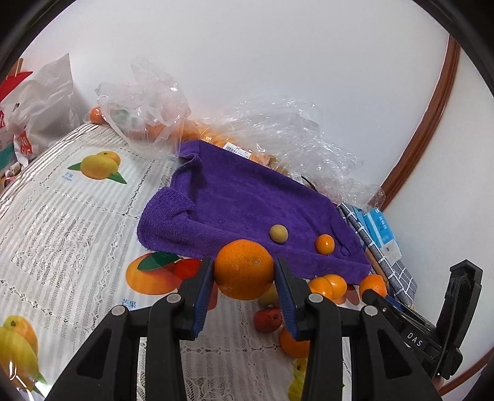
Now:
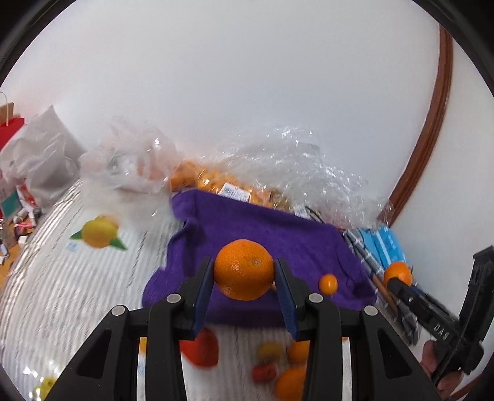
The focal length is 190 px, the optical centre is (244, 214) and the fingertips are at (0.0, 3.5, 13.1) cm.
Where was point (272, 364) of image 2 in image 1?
[277, 311]
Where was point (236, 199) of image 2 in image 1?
[238, 155]
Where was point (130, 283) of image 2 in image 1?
[126, 211]
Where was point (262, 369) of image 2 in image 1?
[266, 314]
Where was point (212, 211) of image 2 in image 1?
[214, 163]
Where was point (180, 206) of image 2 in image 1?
[186, 149]
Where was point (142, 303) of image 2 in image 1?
[137, 232]
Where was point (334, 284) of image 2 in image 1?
[331, 244]
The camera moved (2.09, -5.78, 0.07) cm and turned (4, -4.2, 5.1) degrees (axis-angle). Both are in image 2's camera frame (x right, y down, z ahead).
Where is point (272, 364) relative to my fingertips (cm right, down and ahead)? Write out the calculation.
Match in image 1: (277, 311)
Lens distortion: too large to triangulate
Depth by eye ≈ 14.8 cm
Right of the camera ≈ 2.9 cm
Down from the camera ≈ 15.5 cm
Offset = (right, down, depth) − fingertips = (2.9, 15.5, 14.8) − (0.0, 3.5, 13.1) = (2.9, 12.0, 1.7) cm
Between the fingers? no
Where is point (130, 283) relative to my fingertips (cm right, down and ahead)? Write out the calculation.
Match in image 1: (126, 211)
Lens distortion: too large to triangulate
Depth by eye ≈ 17.8 cm
Right of the camera ≈ -13.0 cm
Down from the camera ≈ 7.9 cm
Offset = (right, down, depth) − fingertips = (-13.0, 7.9, 17.8) − (0.0, 3.5, 13.1) = (-13.0, 4.4, 4.7) cm
Between the fingers? no
